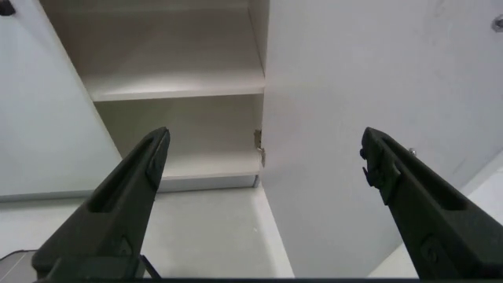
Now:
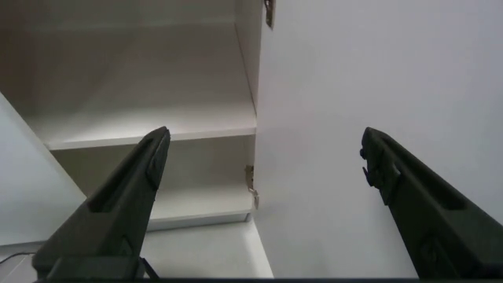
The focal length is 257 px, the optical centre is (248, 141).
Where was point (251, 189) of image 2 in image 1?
[259, 148]
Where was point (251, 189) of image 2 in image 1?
[259, 149]
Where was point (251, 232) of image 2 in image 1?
[260, 196]
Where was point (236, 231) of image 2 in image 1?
[245, 196]
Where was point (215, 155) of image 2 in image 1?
[227, 125]
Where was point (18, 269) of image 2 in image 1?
[54, 218]
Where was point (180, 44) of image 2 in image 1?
[199, 24]
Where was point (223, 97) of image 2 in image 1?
[236, 64]
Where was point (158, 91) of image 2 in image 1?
[181, 59]
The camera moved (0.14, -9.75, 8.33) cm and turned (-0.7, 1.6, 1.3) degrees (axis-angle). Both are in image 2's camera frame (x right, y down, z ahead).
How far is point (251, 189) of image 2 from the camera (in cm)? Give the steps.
Match in image 1: (259, 148)
Lens distortion: small
Corrected for the turn = (259, 148) rotated by (0.7, -1.6, -1.3) degrees = (252, 145)
Shift in y = 145 − 189 = -44 px
Pixels from centre = 145 − 141 = 4 px
Depth = (focal length × move down − pixels from centre × move ahead) / shift = (257 × (-9.75) − 4 × 8.33) / (-44) = (-2505.75 − 33.32) / (-44) = -2539.07 / (-44) = 57.7 cm
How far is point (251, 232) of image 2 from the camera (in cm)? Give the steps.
Match in image 1: (260, 196)
Lens distortion: small
Corrected for the turn = (260, 196) rotated by (0.7, -1.6, -1.3) degrees = (254, 192)
Shift in y = 192 − 232 = -40 px
Pixels from centre = 192 − 141 = 51 px
Depth = (focal length × move down − pixels from centre × move ahead) / shift = (257 × (-9.75) − 51 × 8.33) / (-40) = (-2505.75 − 424.83) / (-40) = -2930.58 / (-40) = 73.3 cm
